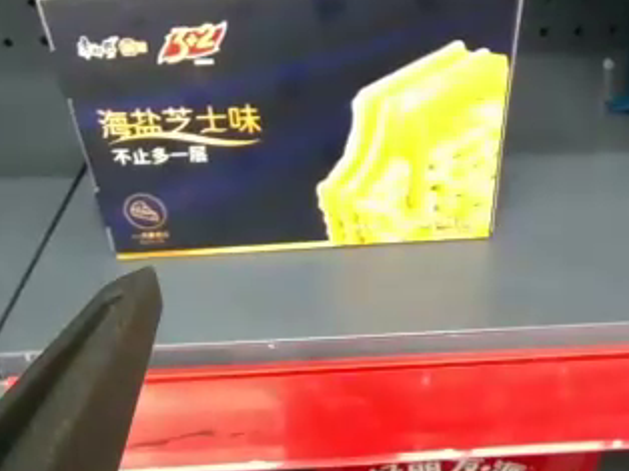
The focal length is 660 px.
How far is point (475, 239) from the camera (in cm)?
27.4
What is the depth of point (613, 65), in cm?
43.1
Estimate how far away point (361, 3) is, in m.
0.214
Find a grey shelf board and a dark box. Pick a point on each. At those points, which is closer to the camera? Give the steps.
Grey shelf board: at (565, 275), depth: about 25.4 cm
Dark box: at (285, 89), depth: about 23.0 cm
Compare the depths: 23.0 < 25.4
Closer to the camera: dark box
